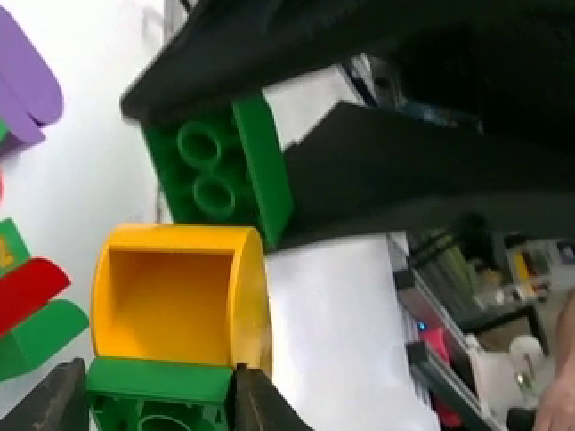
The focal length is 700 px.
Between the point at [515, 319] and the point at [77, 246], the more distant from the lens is the point at [515, 319].
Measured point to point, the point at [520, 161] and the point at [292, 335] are 38.6 centimeters apart.
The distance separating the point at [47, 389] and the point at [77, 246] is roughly 24.6 centimeters.
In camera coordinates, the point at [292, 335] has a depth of 57.2 centimeters.
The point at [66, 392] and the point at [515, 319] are 217.4 centimeters apart.
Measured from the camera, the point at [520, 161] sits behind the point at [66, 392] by 8.7 centimeters.
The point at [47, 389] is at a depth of 12.4 centimeters.
